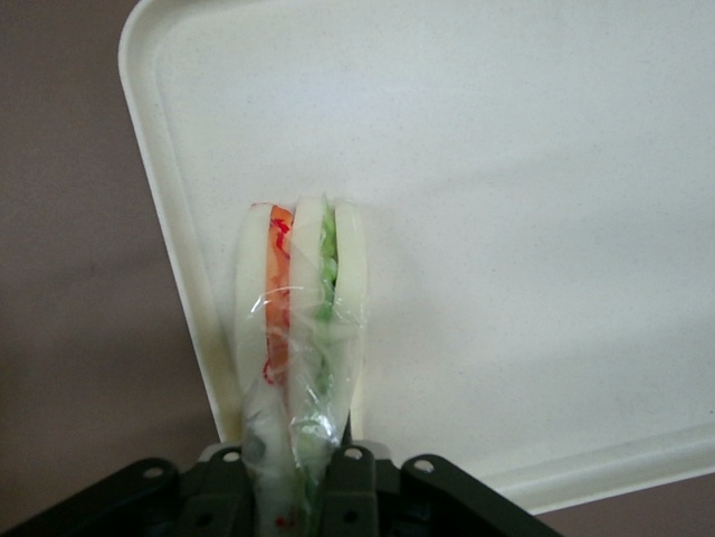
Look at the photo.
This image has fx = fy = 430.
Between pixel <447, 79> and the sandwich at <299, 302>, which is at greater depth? pixel <447, 79>
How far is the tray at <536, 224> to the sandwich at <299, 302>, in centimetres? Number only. 12.4
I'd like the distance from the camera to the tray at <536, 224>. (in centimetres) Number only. 20.5
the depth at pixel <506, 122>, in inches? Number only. 7.8
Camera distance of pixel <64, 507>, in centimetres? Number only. 9.4
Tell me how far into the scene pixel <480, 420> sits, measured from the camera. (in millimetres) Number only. 214
